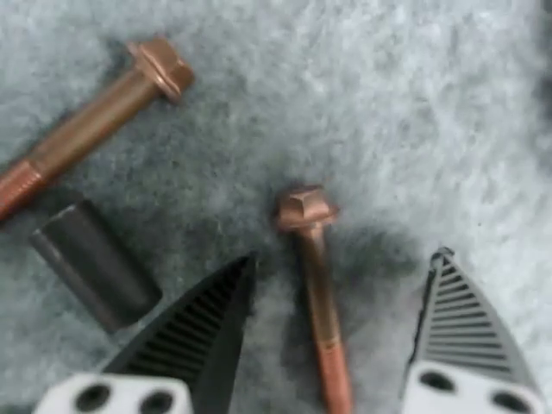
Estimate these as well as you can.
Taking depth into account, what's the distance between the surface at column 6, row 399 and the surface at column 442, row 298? Somewhere around 125 mm.
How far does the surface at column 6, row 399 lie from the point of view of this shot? It's 111 mm away.
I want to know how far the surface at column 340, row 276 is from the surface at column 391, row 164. Roughly 38 mm in a straight line.
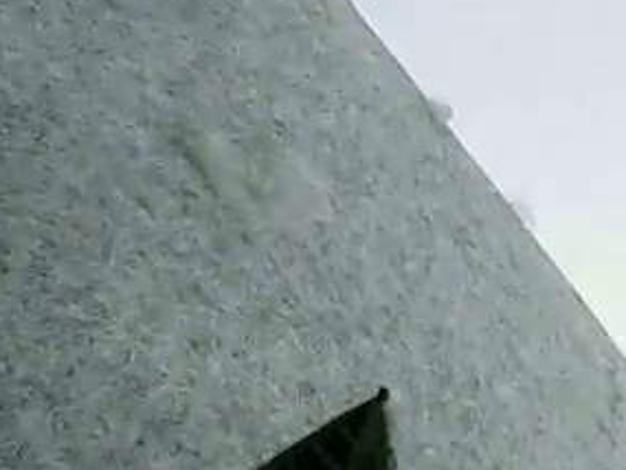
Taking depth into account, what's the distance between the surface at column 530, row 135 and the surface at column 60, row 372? Somewhere around 293 mm.
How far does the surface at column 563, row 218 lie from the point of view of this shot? It's 481 mm away.
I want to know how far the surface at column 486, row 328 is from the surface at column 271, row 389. Roughly 143 mm in a straight line.
